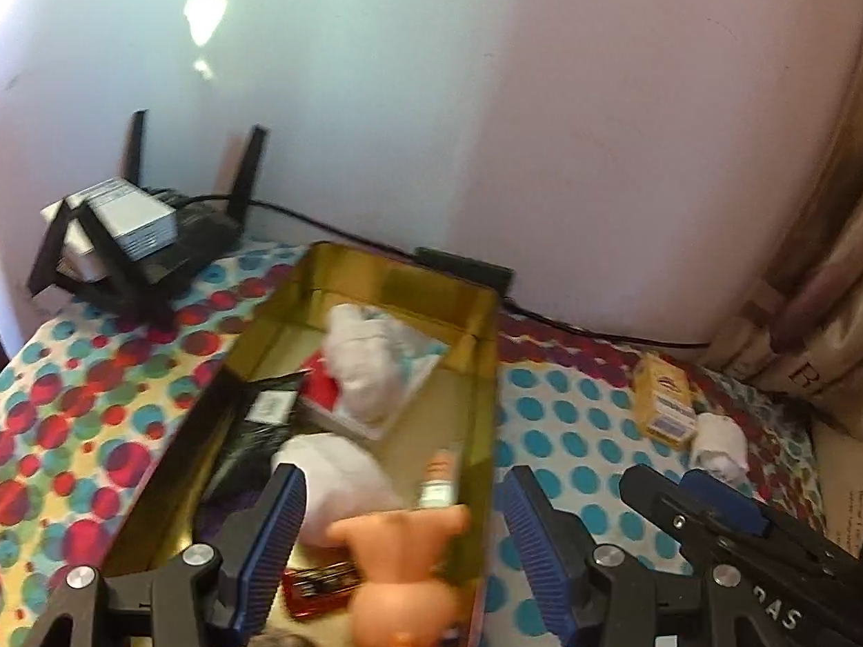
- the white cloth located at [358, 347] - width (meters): 0.041
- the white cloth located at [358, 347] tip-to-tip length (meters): 0.072
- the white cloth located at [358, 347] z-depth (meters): 0.235
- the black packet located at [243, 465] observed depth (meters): 0.196
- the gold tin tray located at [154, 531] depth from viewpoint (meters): 0.169
